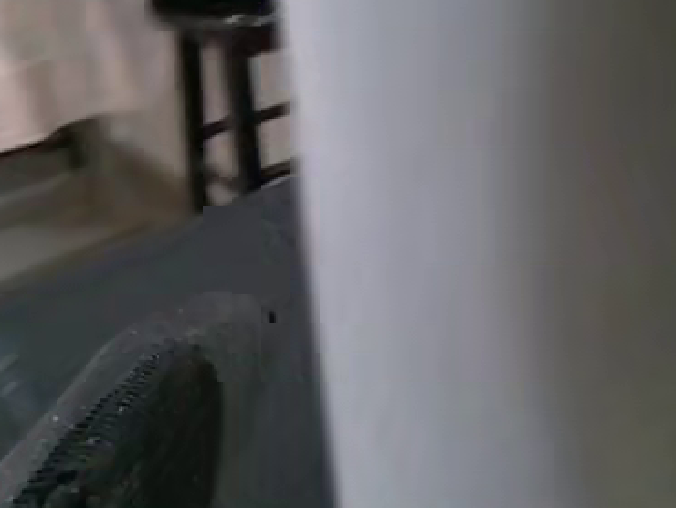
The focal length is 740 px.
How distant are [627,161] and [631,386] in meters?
0.013

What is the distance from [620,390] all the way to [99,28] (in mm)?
1088

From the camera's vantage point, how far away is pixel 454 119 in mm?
39

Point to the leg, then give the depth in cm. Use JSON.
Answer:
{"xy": [618, 238], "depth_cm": 3.6}

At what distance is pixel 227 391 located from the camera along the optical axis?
0.080 meters

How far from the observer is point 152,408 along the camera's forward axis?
0.238 ft

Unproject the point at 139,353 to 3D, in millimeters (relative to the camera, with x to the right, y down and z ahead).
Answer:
(-21, 11, 83)

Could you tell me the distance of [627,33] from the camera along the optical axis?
33 millimetres

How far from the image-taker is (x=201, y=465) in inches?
3.03

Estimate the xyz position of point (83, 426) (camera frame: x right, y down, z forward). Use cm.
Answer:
(-2.3, 1.6, 7.1)

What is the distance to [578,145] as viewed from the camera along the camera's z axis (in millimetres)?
35

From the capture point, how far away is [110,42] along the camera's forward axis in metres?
1.047

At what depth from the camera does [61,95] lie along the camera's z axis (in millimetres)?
1027

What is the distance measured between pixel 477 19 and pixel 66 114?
108.7 cm
